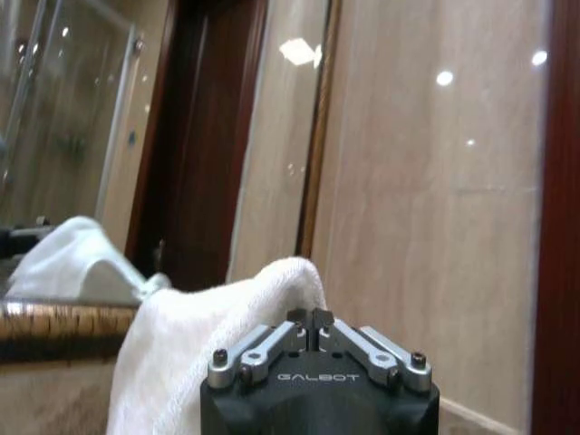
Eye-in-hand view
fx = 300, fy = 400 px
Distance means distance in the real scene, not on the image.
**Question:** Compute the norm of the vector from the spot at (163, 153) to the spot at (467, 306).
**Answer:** approximately 132.0 cm

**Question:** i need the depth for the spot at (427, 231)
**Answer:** approximately 58.3 cm

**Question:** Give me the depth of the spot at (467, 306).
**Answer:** approximately 51.8 cm

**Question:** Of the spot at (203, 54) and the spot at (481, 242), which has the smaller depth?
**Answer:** the spot at (481, 242)

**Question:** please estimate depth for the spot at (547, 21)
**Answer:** approximately 50.3 cm

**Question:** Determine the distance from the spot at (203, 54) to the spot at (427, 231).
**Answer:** approximately 125.9 cm

